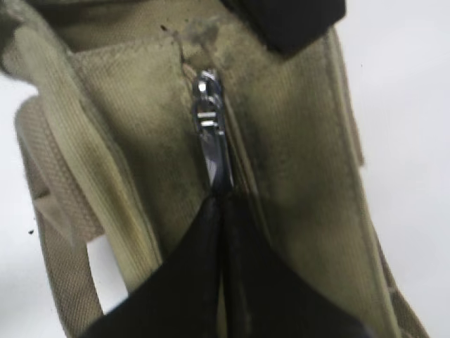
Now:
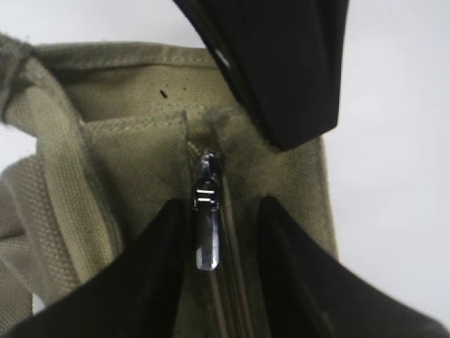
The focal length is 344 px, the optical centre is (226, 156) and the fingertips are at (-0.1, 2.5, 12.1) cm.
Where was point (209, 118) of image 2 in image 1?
[193, 31]
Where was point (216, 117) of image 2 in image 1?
[201, 29]
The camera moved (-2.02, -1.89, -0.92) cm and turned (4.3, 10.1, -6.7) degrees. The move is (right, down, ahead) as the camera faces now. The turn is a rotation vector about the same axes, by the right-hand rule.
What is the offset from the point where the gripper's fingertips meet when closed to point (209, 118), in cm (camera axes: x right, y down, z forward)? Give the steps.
Match in image 1: (193, 31)
Lens distortion: small
Corrected for the turn = (193, 31) rotated by (-4.3, -10.1, 6.7) degrees = (145, 50)
Disparity in y = 50 − 118 = -68 px
Pixels from centre = 50 − 156 = -106 px
Depth = (focal length × move down − pixels from centre × move ahead) / disparity = (344 × (-1.89) − (-106) × (-0.92)) / (-68) = (-650.16 − 97.52) / (-68) = -747.68 / (-68) = 11.0 cm
Right of the camera = (x − centre x) × depth / focal length = (209 − 226) × 11.0 / 344 = -0.5 cm
Down from the camera = (y − centre y) × depth / focal length = (118 − 156) × 11.0 / 344 = -1.2 cm
Offset = (right, down, depth) − fingertips = (-0.5, -1.2, 11.0) − (-0.1, 2.5, 12.1) = (-0.4, -3.7, -1.1) cm
Between the fingers? no
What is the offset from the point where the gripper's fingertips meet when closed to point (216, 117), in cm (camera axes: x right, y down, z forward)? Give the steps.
Match in image 1: (201, 29)
Lens distortion: small
Corrected for the turn = (201, 29) rotated by (-4.3, -10.1, 6.7) degrees = (154, 49)
Disparity in y = 49 − 117 = -68 px
Pixels from centre = 49 − 156 = -107 px
Depth = (focal length × move down − pixels from centre × move ahead) / disparity = (344 × (-1.89) − (-107) × (-0.92)) / (-68) = (-650.16 − 98.44) / (-68) = -748.6 / (-68) = 11.0 cm
Right of the camera = (x − centre x) × depth / focal length = (216 − 226) × 11.0 / 344 = -0.3 cm
Down from the camera = (y − centre y) × depth / focal length = (117 − 156) × 11.0 / 344 = -1.2 cm
Offset = (right, down, depth) − fingertips = (-0.3, -1.2, 11.0) − (-0.1, 2.5, 12.1) = (-0.2, -3.7, -1.1) cm
Between the fingers? no
